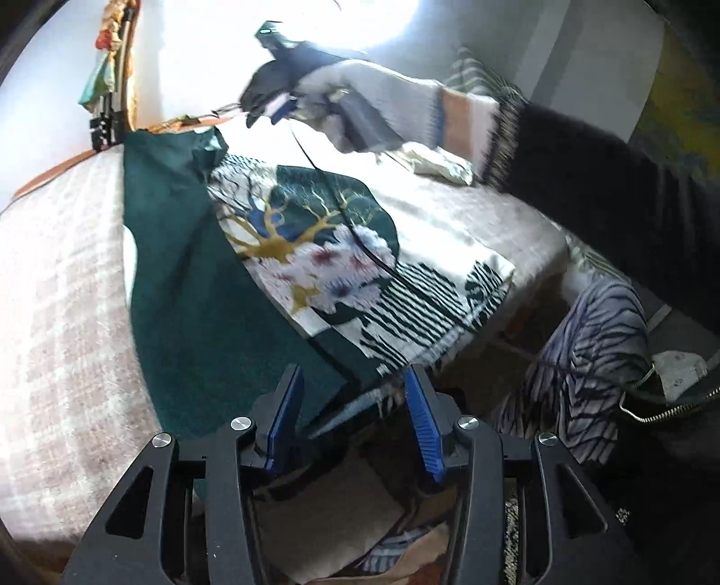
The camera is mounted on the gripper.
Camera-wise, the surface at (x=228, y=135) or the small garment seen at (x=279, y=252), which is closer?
The small garment seen at (x=279, y=252)
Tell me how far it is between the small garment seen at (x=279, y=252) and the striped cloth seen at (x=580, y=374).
0.355 m
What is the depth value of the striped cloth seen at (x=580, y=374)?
0.240 m
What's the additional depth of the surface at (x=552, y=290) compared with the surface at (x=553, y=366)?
0.331 m
